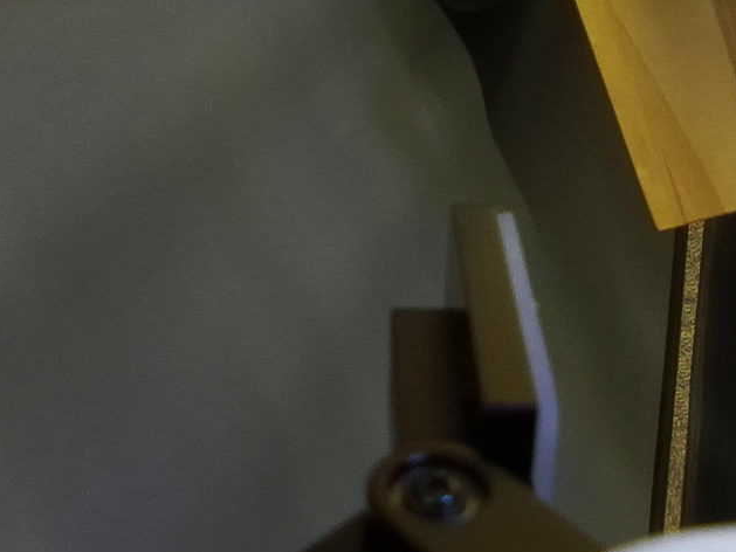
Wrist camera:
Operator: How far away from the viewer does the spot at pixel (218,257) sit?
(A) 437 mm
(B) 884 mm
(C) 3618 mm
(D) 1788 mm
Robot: A
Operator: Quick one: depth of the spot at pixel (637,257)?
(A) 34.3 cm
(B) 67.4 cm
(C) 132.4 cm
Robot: B
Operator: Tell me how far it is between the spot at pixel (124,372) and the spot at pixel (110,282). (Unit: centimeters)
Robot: 2.9 cm
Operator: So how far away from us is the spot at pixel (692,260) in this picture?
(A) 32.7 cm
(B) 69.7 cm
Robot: B
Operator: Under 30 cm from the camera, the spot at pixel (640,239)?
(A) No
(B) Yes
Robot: A
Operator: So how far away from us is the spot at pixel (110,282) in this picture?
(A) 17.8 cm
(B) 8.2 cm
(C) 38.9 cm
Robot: C
